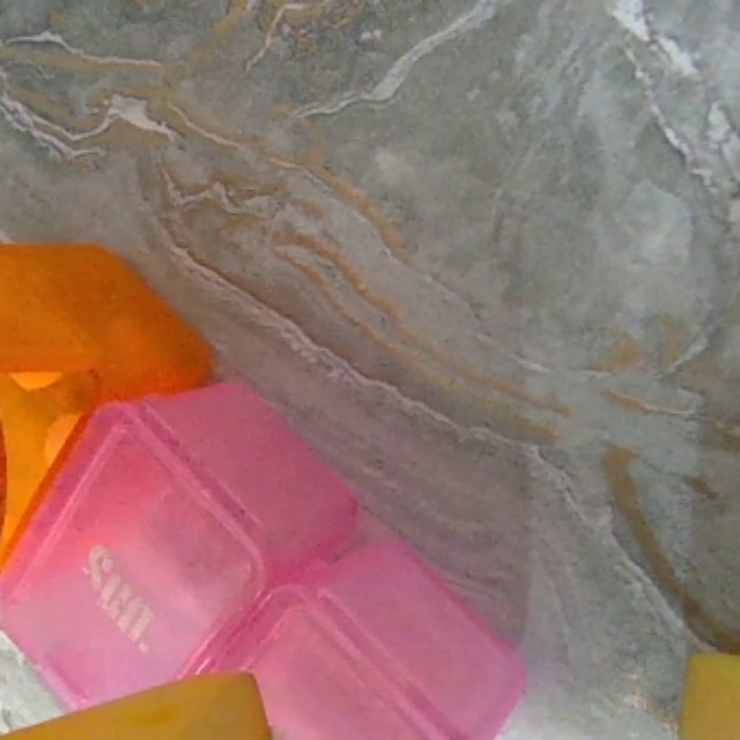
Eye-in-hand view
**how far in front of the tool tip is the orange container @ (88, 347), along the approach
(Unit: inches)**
Roughly 0.8 in

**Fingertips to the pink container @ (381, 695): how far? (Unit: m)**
Roughly 0.011 m

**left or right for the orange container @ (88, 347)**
Left

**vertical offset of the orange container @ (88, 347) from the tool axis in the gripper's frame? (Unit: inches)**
1.3 in up

